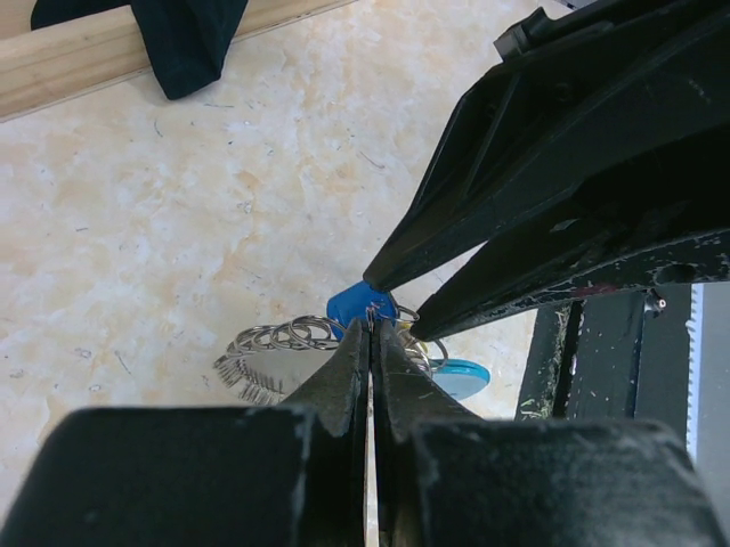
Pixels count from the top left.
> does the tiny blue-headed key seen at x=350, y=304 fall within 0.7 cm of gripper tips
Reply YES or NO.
NO
